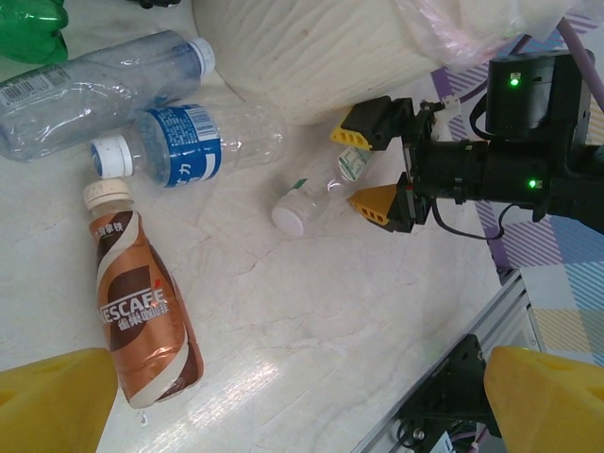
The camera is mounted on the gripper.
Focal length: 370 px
Prompt: Out of the green bottle seen at (32,24) and the brown bottle seen at (149,334), which is farther from where the gripper's fingertips are?
a) the green bottle
b) the brown bottle
Response: a)

Prompt: Is the blue-labelled bottle seen at (181,145) past the 10 centimetres mark from the gripper's fingertips when measured in a straight line?
a) Yes
b) No
Response: a)

